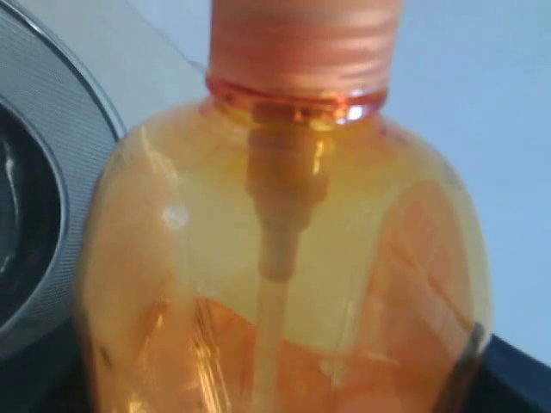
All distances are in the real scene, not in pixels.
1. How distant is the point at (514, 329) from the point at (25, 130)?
roughly 576 millimeters
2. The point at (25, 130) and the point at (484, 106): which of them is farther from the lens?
It would be the point at (484, 106).
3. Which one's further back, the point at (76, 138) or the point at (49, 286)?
That would be the point at (76, 138).
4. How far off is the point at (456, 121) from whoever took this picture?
About 408 millimeters from the camera.
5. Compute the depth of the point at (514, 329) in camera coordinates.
537 millimeters from the camera.
